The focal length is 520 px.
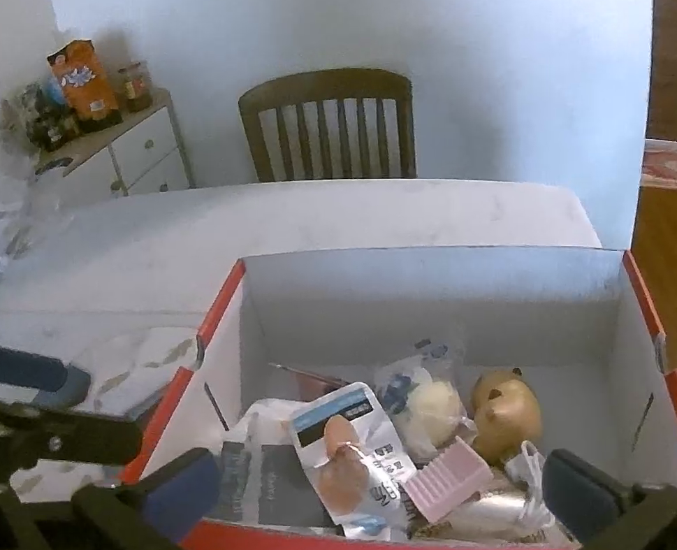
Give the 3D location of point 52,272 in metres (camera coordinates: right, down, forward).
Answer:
(-0.417, -0.013, 0.676)

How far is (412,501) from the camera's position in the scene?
0.253 metres

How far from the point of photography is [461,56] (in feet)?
3.822

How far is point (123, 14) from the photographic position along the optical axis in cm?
126.5

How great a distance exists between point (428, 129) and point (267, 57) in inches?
18.14

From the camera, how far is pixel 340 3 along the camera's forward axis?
1156 mm

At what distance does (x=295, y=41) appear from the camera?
1.238 meters

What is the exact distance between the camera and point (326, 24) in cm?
119.6

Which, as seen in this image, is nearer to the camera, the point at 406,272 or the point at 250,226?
the point at 406,272

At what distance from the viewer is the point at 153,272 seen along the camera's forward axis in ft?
1.999

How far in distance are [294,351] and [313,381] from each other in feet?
0.095

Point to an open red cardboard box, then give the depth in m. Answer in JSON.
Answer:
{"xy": [638, 289], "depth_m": 0.279}

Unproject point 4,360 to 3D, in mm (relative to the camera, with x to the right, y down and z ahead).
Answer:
(-165, 36, 215)

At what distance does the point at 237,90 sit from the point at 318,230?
2.958 ft

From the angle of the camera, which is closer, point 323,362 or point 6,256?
point 323,362

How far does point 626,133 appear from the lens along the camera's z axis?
45.45 inches

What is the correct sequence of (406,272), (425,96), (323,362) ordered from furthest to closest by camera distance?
(425,96)
(323,362)
(406,272)

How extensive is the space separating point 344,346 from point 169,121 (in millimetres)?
1224
